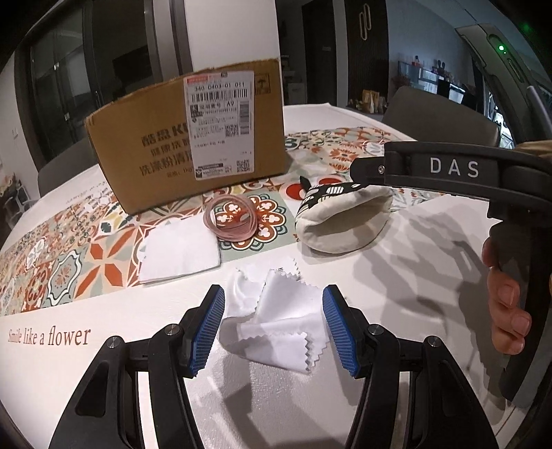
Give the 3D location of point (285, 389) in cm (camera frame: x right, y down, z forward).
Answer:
(0.7, 9.4, 10.4)

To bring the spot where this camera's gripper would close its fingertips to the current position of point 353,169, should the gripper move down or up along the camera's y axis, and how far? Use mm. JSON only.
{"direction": "up", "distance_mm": 80}

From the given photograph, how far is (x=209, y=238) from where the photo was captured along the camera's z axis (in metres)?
0.196

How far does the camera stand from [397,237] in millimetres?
183

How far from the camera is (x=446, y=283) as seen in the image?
13.9cm

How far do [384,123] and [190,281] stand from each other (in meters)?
0.649

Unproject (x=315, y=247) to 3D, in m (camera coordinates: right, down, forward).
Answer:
(0.033, 0.010, 0.166)

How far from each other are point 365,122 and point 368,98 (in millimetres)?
2017

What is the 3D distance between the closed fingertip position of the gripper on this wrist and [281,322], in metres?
0.025

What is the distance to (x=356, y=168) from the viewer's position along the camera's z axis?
0.430ft

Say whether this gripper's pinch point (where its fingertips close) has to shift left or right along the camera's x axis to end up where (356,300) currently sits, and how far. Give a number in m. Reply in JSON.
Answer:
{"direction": "right", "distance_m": 0.062}

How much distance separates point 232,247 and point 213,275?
0.033 metres

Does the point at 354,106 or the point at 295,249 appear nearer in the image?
the point at 295,249

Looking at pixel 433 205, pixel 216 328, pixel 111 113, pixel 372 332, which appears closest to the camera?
pixel 372 332

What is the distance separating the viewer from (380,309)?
135 mm

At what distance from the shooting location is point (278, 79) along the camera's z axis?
18.7 cm

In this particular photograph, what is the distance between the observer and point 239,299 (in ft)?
0.501

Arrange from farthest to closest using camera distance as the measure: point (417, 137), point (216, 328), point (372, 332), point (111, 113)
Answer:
1. point (417, 137)
2. point (111, 113)
3. point (216, 328)
4. point (372, 332)

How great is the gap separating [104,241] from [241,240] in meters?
0.195

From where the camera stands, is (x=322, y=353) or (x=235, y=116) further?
(x=235, y=116)

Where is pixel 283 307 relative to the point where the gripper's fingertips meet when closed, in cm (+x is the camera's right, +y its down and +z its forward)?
(0.7, 1.6, 1.2)

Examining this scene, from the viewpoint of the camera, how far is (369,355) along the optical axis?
0.066 m

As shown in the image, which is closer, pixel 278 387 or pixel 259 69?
pixel 278 387

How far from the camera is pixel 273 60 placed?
170 millimetres

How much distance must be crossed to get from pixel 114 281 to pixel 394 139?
1.784 ft

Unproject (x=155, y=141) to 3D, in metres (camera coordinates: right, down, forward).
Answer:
(-0.131, -0.103, 0.193)

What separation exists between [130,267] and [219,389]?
15.1 centimetres
